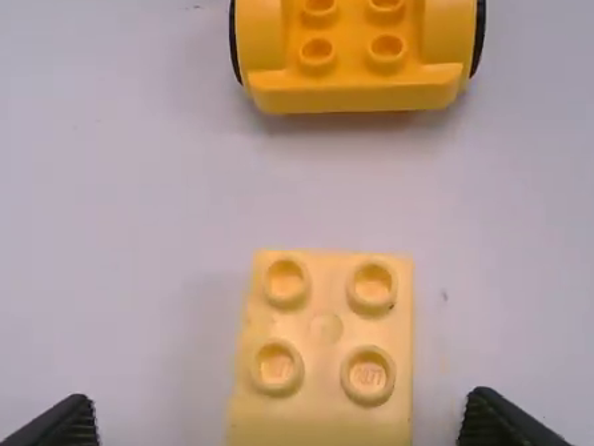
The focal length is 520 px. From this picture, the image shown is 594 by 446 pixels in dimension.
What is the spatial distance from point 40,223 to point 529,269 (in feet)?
0.40

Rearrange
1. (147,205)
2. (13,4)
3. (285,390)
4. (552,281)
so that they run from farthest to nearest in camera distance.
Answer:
(13,4)
(147,205)
(552,281)
(285,390)

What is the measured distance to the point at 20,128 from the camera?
0.502 ft

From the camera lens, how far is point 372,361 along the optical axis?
91mm

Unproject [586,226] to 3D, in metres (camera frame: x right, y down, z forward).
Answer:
(0.066, 0.001, 0.121)

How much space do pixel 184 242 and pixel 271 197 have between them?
0.03 m

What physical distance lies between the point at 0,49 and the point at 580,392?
0.19m

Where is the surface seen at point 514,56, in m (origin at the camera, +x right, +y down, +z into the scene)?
(0.060, -0.046, 0.145)

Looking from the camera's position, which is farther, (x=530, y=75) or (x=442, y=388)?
(x=530, y=75)

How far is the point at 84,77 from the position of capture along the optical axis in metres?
0.16

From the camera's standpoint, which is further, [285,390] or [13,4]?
[13,4]

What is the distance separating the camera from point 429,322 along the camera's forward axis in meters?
0.11

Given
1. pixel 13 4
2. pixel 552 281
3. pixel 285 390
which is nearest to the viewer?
pixel 285 390

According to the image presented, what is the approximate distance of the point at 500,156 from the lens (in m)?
0.13

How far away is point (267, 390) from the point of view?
0.295 ft

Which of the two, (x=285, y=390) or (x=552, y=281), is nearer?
(x=285, y=390)

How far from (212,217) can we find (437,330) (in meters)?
0.06

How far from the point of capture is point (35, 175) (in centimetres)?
14.4

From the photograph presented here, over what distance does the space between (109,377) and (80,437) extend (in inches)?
1.22

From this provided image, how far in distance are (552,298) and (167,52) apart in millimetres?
127

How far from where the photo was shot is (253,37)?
123 mm

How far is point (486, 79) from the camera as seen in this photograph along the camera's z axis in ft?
0.47

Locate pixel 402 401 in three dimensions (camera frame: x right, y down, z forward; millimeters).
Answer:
(18, 30, 88)
